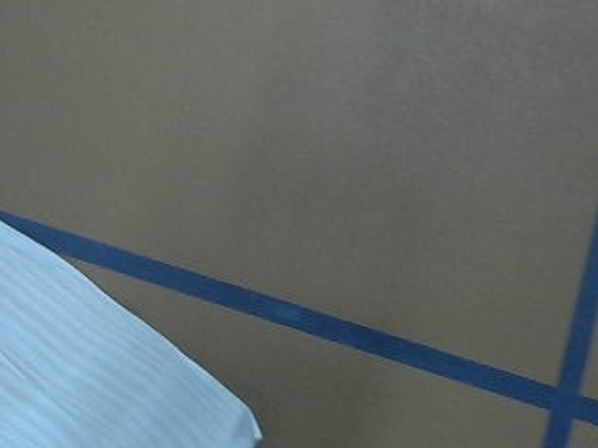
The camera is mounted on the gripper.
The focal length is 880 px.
Input: The surface at 57,414 — depth in centimeters? Number only.
Output: 37.5
Input: What distance separates the surface at 452,190 from the camera in centimeters? Number only.
Output: 38.6
Input: Find the depth of the surface at 173,312. [centimeters] Number only.
Output: 38.3
Input: Can you estimate how far the surface at 173,312 is from the surface at 454,424 in centimeters? Number only.
Output: 12.7
Input: What's the range from the camera to the surface at 293,295 in centimeters? Number only.
Output: 38.1
